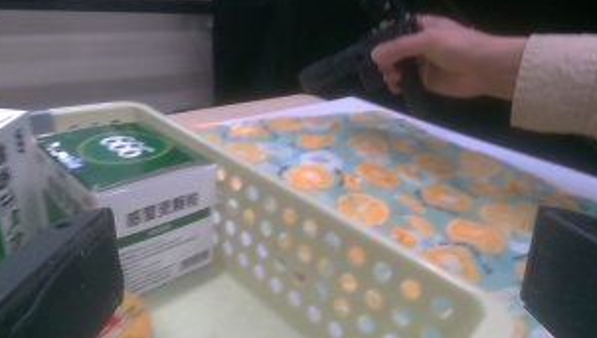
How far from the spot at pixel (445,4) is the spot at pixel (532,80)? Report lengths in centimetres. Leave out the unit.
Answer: 12.1
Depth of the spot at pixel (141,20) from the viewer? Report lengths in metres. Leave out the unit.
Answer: 1.578
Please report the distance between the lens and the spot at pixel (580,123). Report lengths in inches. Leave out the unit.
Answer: 16.1
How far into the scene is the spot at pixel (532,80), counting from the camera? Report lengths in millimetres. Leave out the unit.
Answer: 412
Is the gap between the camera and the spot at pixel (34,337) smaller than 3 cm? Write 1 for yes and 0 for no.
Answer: 0
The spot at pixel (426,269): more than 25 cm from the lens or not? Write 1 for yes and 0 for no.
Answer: 0
